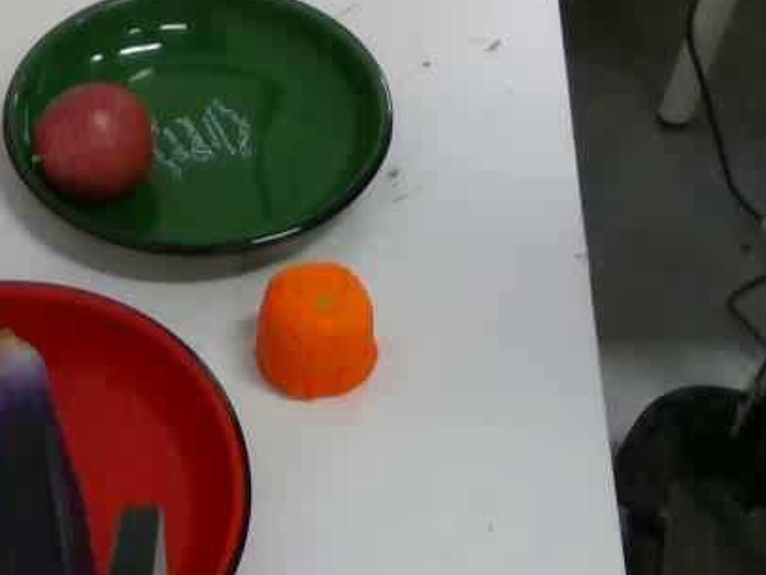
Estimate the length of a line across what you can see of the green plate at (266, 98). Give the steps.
Real span ~ 22.0 cm
Edge pixels: (4, 118), (391, 118)
Span in pixels = 391 - 4 = 387 px
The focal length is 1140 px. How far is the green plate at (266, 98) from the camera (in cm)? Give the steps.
Depth = focal length * real span / span in pixels = 1140 * 22.0 / 387 = 64.8 cm
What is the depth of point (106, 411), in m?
0.567
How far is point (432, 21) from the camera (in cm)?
74.5
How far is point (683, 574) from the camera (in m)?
0.180
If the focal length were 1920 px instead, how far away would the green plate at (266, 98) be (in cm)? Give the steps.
Depth = focal length * real span / span in pixels = 1920 * 22.0 / 387 = 109.1 cm
